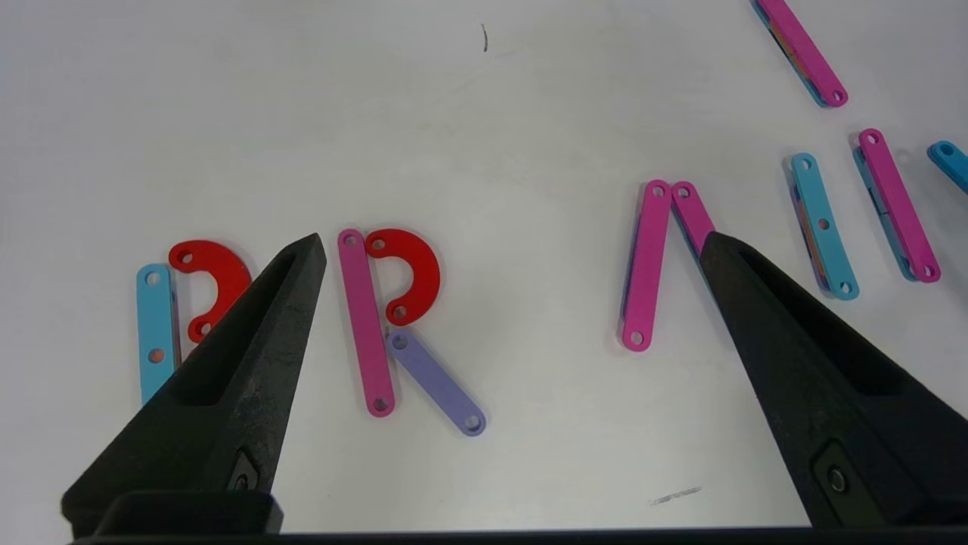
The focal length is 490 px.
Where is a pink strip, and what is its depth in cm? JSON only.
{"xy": [354, 263], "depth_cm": 34.0}
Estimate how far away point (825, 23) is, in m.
0.452
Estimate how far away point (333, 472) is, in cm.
30.8
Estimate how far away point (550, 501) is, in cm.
31.4
